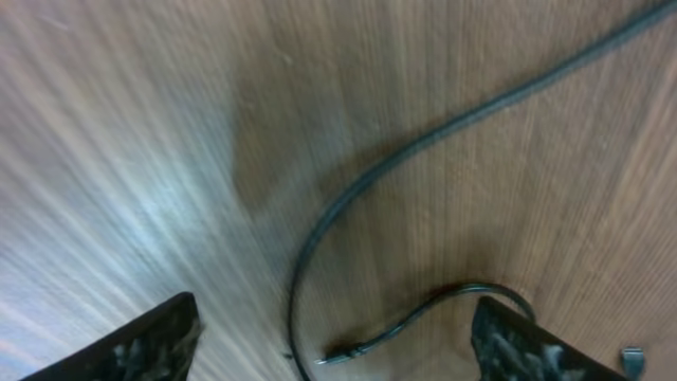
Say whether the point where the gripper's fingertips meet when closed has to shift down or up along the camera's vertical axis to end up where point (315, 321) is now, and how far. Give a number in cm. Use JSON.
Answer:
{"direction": "down", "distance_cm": 2.4}

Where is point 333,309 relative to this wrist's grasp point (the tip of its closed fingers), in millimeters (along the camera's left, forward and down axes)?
(1, 53, 17)

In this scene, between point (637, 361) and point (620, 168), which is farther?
point (637, 361)

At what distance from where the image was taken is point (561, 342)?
6.8 centimetres

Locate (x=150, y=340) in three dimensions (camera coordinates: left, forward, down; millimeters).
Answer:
(40, 72, 32)

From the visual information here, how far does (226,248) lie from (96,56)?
68mm

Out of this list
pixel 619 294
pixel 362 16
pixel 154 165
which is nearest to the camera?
pixel 362 16

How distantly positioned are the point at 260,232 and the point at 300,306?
46 millimetres

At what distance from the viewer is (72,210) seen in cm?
10.6

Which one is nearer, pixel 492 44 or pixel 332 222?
pixel 492 44

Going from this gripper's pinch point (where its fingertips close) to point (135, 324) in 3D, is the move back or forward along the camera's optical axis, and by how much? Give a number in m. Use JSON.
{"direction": "back", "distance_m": 0.024}

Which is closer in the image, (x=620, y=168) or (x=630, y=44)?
(x=630, y=44)

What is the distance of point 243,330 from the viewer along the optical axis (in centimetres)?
15.6

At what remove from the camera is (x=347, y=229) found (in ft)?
0.384

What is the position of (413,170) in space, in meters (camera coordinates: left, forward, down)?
(-0.022, 0.103, -0.006)

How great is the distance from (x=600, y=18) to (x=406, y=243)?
82 mm

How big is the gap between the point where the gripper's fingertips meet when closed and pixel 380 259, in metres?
0.038

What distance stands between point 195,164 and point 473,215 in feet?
0.295

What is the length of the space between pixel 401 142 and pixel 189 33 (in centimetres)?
5.9

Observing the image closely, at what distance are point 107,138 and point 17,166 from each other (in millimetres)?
29

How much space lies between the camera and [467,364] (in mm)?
191

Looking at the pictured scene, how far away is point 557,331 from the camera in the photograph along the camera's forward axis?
172mm

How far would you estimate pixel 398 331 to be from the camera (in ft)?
0.519

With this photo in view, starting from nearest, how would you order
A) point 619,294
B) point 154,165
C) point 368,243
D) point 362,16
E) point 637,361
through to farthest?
point 362,16 < point 154,165 < point 368,243 < point 619,294 < point 637,361

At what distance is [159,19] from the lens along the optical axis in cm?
7.4

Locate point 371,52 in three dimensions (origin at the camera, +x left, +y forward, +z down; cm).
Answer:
(-0.8, 8.0, -3.3)

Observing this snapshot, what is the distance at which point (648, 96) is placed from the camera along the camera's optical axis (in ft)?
0.300
